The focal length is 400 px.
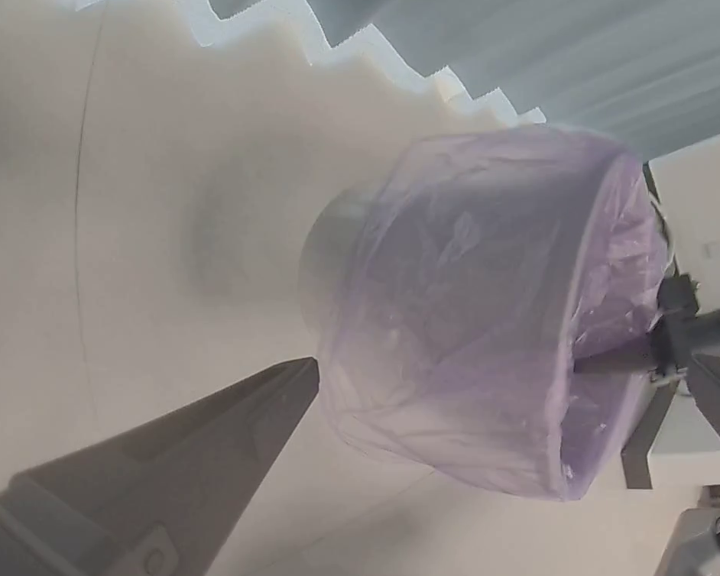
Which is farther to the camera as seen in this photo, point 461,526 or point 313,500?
point 461,526

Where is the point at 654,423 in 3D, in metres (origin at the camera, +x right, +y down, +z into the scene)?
(0.883, 0.501, 1.057)

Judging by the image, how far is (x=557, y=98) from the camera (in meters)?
0.905

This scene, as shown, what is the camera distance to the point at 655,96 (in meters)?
0.882

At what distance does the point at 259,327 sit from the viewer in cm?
54.3

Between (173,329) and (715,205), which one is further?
(715,205)

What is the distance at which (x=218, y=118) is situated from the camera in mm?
535

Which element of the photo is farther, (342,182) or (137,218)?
(342,182)

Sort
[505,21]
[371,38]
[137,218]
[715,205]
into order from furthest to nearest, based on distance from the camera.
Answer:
[715,205]
[371,38]
[505,21]
[137,218]

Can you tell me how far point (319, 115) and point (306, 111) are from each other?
0.027 m

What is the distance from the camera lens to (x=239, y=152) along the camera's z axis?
21.62 inches

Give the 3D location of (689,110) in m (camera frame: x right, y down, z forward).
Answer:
(1.144, -0.582, 0.971)

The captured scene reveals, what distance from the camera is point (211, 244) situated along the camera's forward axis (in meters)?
0.520

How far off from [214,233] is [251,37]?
31.4 centimetres

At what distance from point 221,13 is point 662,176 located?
2111mm

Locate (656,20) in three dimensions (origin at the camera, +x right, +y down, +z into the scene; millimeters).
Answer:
(581, -530, 523)

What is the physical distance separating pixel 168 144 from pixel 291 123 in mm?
192

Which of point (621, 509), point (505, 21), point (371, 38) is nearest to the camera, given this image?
point (505, 21)

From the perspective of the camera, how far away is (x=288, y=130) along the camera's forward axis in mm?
597

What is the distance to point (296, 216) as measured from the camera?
592 millimetres

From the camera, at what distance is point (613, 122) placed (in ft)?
3.574

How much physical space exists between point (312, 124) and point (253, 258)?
240mm

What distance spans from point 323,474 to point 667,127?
1.610m
